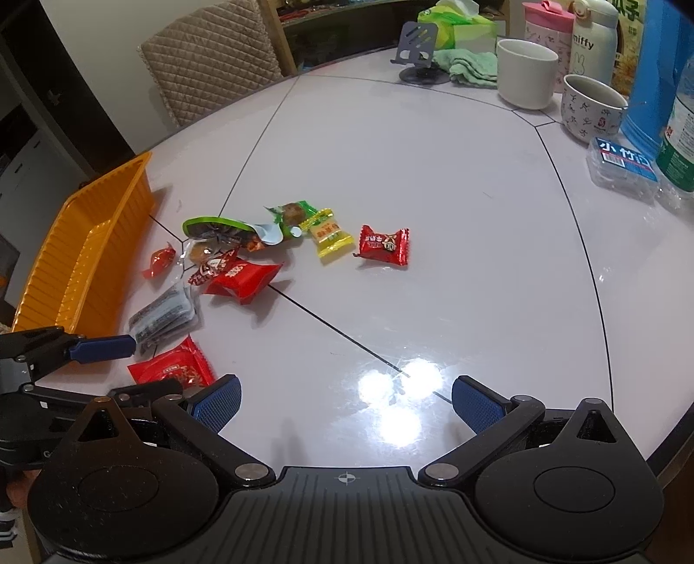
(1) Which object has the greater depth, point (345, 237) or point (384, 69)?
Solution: point (384, 69)
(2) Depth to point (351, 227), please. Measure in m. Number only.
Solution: 0.284
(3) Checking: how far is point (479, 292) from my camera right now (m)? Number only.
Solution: 0.229
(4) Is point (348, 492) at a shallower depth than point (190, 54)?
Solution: yep
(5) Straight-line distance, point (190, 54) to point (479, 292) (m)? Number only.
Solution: 1.155
